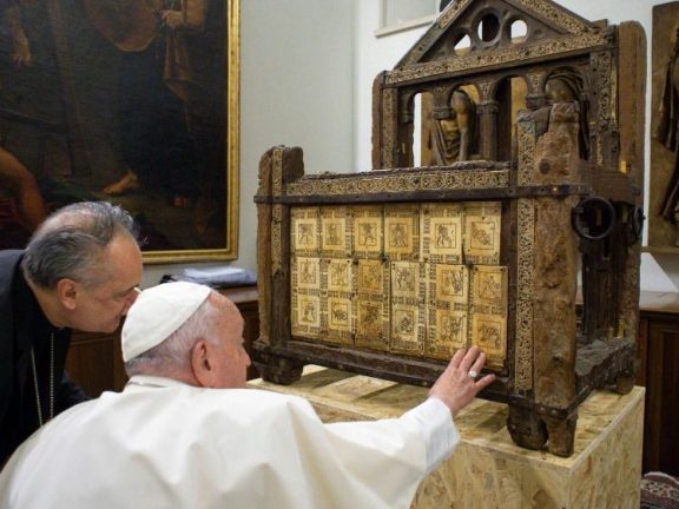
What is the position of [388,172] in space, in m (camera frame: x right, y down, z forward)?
(0.18, -0.30, 2.14)

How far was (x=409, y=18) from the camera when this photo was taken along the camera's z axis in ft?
21.0

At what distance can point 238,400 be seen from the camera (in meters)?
1.36

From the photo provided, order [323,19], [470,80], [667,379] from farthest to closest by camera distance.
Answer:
[323,19]
[667,379]
[470,80]

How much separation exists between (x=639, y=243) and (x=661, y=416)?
1.54m

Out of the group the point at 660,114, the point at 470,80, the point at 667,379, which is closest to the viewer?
the point at 470,80

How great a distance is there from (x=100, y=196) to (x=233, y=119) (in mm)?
1374

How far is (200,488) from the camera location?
48.7 inches

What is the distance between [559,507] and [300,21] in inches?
205

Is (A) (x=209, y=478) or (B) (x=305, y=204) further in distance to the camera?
(B) (x=305, y=204)

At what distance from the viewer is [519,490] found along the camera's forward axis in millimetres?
1830

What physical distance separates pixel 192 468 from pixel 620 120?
202 centimetres

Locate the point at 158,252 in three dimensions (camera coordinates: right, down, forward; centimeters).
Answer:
(-141, -1, 469)

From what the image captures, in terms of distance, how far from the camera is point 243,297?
4.40m

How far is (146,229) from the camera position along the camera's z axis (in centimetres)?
464

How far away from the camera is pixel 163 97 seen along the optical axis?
4.73 m

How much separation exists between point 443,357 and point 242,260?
3.67 metres

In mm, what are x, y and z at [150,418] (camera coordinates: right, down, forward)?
(-417, 363, 1328)

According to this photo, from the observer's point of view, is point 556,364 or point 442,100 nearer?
point 556,364

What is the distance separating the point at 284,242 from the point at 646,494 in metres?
2.55

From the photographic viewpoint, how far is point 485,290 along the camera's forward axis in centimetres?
193

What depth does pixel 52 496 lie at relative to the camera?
1233 mm

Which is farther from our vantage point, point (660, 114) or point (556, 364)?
point (660, 114)
